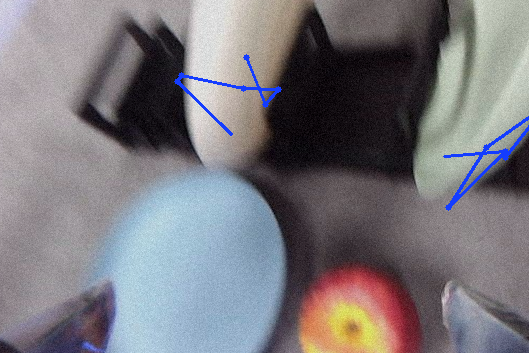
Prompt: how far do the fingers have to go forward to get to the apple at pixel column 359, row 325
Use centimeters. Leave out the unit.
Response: 11.1

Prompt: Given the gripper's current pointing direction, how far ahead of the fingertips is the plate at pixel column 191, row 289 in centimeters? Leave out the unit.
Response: 23.7

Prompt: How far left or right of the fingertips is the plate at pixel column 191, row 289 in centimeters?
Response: left 7.7

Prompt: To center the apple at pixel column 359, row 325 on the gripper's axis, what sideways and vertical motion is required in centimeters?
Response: right 4.3; down 9.0

